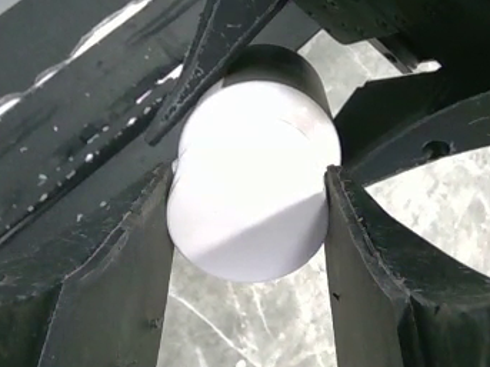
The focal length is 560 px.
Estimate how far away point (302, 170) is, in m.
0.13
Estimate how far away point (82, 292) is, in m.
0.08
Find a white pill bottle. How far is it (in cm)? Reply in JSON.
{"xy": [247, 206], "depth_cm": 13.1}
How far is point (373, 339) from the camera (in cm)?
7.9
